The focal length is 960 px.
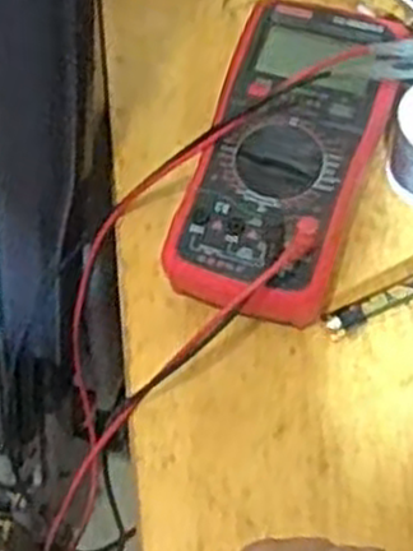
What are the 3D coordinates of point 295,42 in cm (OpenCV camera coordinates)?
(5.0, -13.2, 54.4)

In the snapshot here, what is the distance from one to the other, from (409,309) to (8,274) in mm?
254

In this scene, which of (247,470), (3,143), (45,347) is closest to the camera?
(247,470)

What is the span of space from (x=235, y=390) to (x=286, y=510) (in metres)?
0.07

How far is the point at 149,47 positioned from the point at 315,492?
0.989 ft

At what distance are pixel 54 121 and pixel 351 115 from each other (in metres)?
0.16

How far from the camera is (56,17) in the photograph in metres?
0.46

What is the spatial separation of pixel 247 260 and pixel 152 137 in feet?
0.41

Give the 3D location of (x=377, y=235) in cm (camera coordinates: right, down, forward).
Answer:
(9.4, -2.2, 53.2)

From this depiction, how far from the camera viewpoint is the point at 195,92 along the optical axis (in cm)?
59.1

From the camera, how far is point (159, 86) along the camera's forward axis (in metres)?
0.59

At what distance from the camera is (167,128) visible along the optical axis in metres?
0.58

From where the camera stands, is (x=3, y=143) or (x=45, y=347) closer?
(x=3, y=143)

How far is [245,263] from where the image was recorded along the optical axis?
48.5cm

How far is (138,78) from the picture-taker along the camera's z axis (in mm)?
598

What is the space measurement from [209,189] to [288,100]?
2.57 inches

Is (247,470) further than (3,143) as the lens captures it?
No

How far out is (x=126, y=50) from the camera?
0.61 meters

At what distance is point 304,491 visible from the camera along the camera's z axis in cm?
46.4

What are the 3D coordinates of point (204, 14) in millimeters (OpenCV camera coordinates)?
(-1, -169, 620)

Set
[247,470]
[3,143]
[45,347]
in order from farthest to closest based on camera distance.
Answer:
[45,347], [3,143], [247,470]

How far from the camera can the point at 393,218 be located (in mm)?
538
